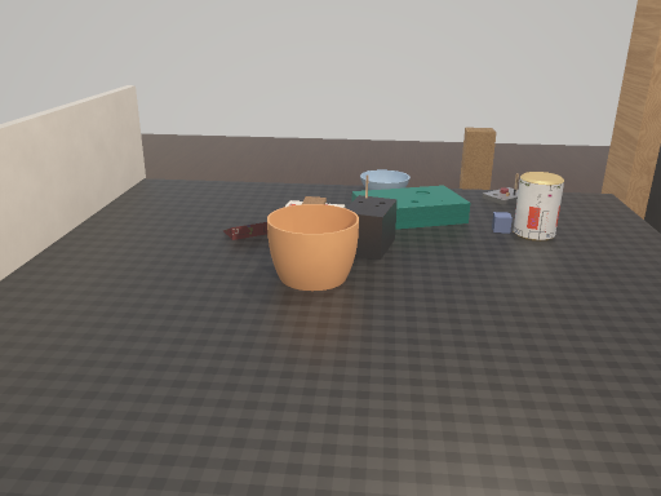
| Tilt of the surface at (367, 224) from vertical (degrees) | 0 |
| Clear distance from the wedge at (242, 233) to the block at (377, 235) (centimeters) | 14.4 |
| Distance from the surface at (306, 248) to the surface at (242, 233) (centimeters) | 26.3 |
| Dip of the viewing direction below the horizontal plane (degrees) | 22 |
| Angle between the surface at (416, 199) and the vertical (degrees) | 88 |
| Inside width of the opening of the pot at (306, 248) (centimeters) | 13.1 |
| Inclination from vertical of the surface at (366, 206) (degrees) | 90 |
